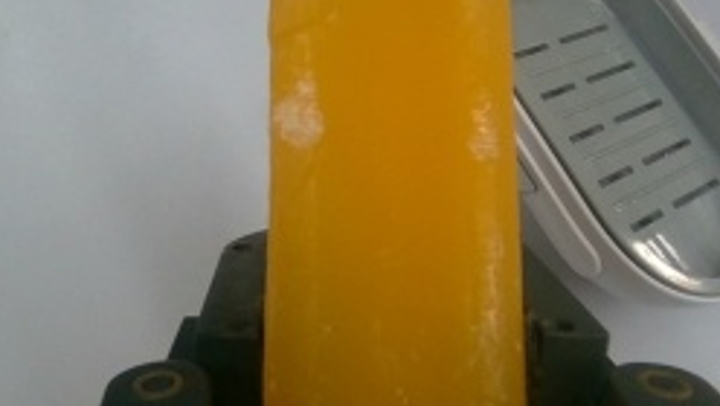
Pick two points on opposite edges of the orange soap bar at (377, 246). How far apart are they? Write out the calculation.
Actual size ≈ 2.9 cm
Edge pixels: (271, 250), (518, 243)
Apparent size = √((518 - 271)² + (250 - 243)²) = 247 px
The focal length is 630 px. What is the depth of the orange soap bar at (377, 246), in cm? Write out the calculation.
Distance = focal length · actual size / apparent size = 630 · 2.9 / 247 = 7.4 cm
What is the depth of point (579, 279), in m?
0.225
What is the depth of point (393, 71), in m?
0.075
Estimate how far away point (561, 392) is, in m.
0.077
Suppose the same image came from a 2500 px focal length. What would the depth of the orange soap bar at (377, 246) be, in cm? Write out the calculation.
Distance = focal length · actual size / apparent size = 2500 · 2.9 / 247 = 29.4 cm
